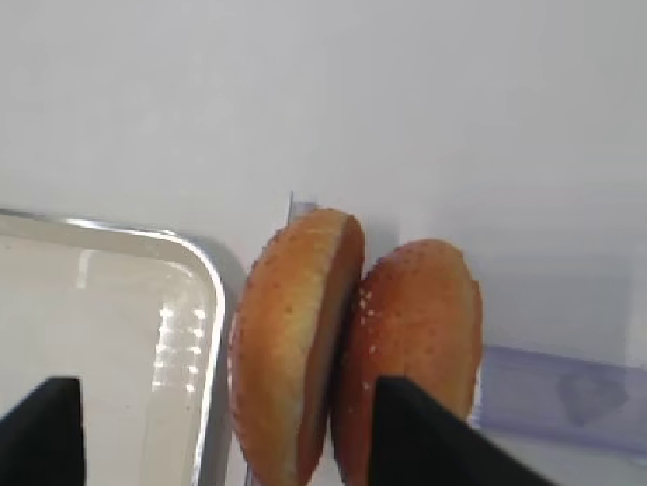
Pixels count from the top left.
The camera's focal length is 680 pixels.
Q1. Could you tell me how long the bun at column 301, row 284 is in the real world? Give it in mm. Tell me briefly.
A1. Lengthwise, the bun at column 301, row 284 comes in at around 82 mm.

